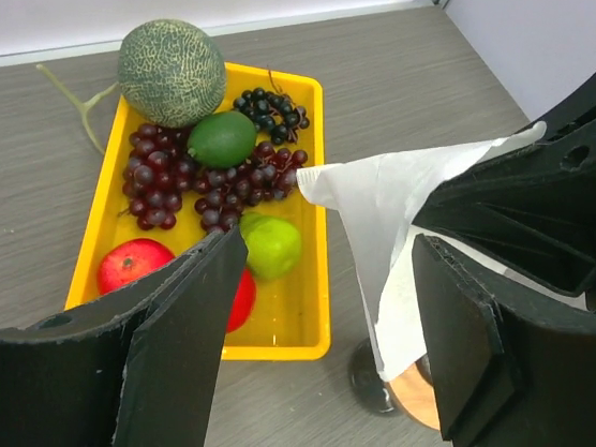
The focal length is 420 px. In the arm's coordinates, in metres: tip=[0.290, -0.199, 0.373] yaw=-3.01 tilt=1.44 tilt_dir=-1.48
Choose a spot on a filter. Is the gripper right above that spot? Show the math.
Filter: at (383, 211)
Where the gripper would land: (232, 381)
Gap right in the picture ≈ 0.021 m
Gap up in the picture ≈ 0.013 m
Picture right, in the arm's axes = (cos(yaw), sin(yaw)) = (cos(-3.01), sin(-3.01)) = (-0.991, -0.131)
Picture up, in the arm's axes = (-sin(yaw), cos(yaw)) = (0.131, -0.991)
Move = gap right × picture right + gap up × picture up = 0.021 × (-0.991, -0.131) + 0.013 × (0.131, -0.991) = (-0.019, -0.016) m
New position = tip + move = (0.290, -0.199) + (-0.019, -0.016) = (0.271, -0.215) m
Length of the move = √((-0.019)² + (-0.016)²) = 0.025 m
Lined up (within 0.02 m)? 0.025 ≥ 0.02, so no
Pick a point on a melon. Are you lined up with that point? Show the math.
Melon: at (172, 72)
Where the gripper would land: (232, 381)
Gap right in the picture ≈ -0.107 m
Gap up in the picture ≈ 0.270 m
Picture right, in the arm's axes = (cos(yaw), sin(yaw)) = (cos(-3.01), sin(-3.01)) = (-0.991, -0.131)
Picture up, in the arm's axes = (-sin(yaw), cos(yaw)) = (0.131, -0.991)
Move = gap right × picture right + gap up × picture up = -0.107 × (-0.991, -0.131) + 0.270 × (0.131, -0.991) = (0.141, -0.254) m
New position = tip + move = (0.290, -0.199) + (0.141, -0.254) = (0.431, -0.453) m
Length of the move = √(0.141² + (-0.254)²) = 0.291 m
Lined up (within 0.02 m)? 0.291 ≥ 0.02, so no
